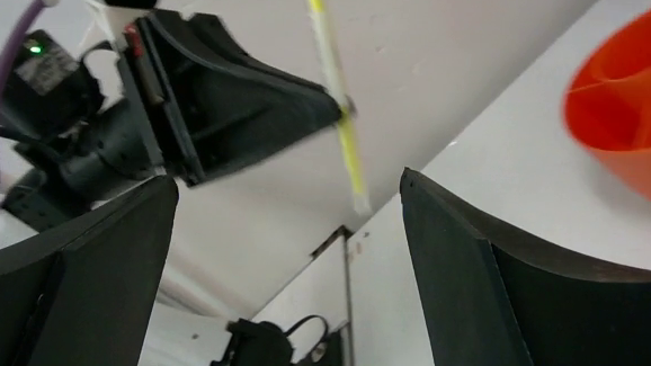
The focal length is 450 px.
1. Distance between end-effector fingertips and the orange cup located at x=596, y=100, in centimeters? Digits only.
32.4
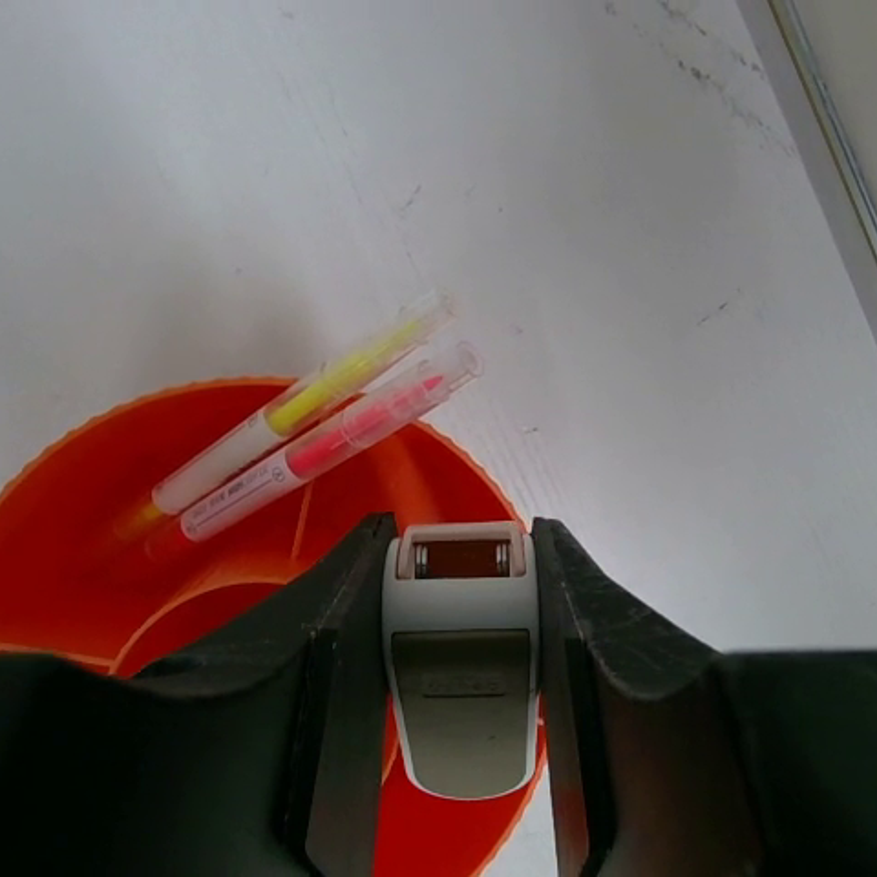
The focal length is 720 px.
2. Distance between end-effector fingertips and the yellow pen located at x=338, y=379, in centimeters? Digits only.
4.3
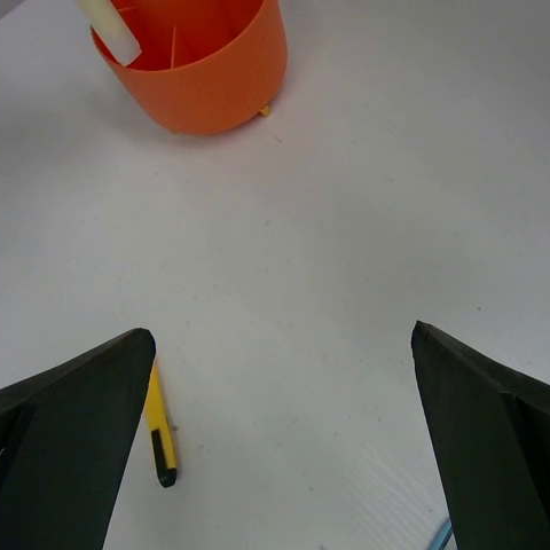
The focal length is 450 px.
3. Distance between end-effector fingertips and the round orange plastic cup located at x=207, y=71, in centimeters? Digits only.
24.8
